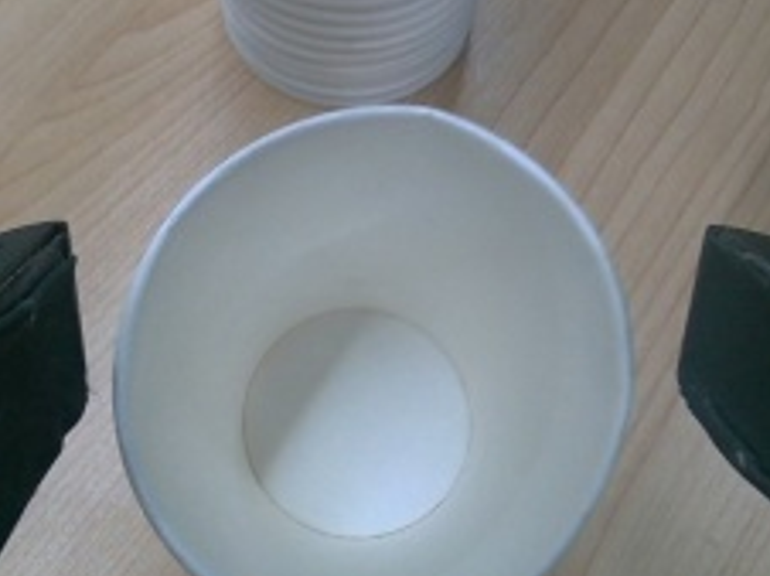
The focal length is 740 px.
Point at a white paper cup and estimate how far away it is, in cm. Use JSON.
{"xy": [376, 386], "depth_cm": 17.9}
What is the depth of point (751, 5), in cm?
21.6
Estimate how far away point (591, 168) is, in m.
0.198
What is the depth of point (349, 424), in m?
0.176
